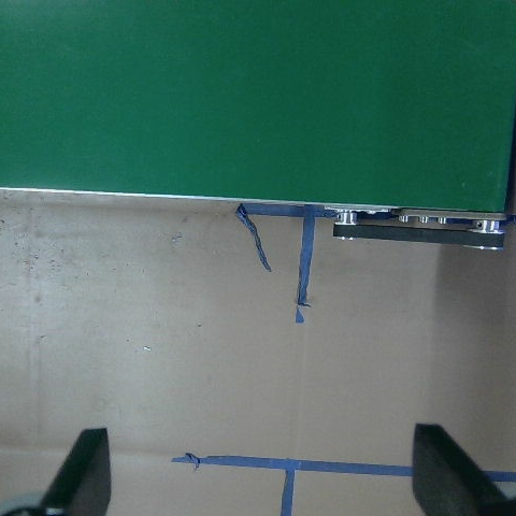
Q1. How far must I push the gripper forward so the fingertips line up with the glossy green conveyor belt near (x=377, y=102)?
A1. 22.3 cm

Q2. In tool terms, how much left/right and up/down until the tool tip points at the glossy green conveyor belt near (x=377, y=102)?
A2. Right: 10.2 cm, then up: 14.8 cm

